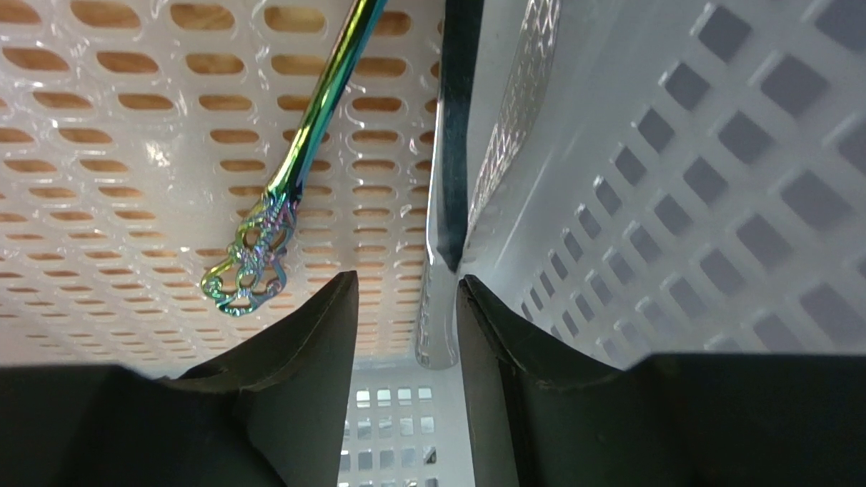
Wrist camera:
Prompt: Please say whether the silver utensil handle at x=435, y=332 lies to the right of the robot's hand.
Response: yes

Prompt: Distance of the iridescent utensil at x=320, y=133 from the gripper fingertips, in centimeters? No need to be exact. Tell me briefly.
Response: The iridescent utensil at x=320, y=133 lies roughly 6cm from the fingertips.

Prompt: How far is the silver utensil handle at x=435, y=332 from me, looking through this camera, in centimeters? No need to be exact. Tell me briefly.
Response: Measured from the camera, the silver utensil handle at x=435, y=332 is 20cm away.

